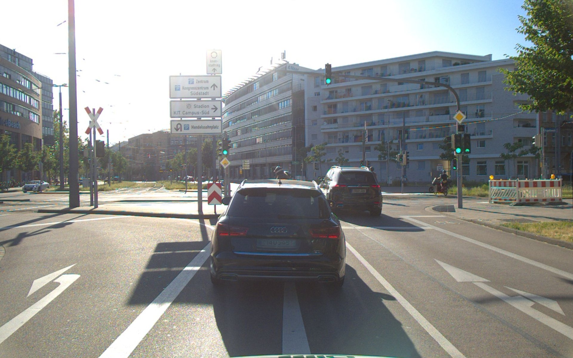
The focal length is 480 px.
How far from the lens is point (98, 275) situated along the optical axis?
24.9ft

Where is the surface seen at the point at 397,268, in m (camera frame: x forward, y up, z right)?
(8.11, -1.48, 1.80)

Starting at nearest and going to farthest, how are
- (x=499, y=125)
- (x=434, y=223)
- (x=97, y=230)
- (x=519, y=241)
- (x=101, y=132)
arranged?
(x=519, y=241), (x=97, y=230), (x=434, y=223), (x=101, y=132), (x=499, y=125)

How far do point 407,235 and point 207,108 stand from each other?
955 centimetres

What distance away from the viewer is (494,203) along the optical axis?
22.5 meters

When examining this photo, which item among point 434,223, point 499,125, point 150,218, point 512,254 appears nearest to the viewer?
point 512,254

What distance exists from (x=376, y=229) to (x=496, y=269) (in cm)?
578

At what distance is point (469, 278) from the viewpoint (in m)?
7.39

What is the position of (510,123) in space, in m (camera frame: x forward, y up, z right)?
(76.64, 8.00, 34.82)

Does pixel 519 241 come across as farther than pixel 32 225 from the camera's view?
No

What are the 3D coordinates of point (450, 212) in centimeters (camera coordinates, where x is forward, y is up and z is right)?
(1878, -135, 621)

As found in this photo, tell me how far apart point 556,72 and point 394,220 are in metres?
7.02

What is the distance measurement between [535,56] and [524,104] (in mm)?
1253

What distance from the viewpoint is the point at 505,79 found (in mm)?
12366

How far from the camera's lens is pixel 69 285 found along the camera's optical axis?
7013mm

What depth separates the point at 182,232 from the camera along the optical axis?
12951mm

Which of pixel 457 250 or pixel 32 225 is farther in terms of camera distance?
pixel 32 225

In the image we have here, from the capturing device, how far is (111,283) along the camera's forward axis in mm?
6975

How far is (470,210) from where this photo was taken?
19.0 m

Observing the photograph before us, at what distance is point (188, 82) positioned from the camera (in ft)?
60.6

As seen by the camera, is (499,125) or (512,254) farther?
(499,125)

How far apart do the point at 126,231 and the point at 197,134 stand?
6072 millimetres

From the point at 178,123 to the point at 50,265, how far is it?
33.5 ft
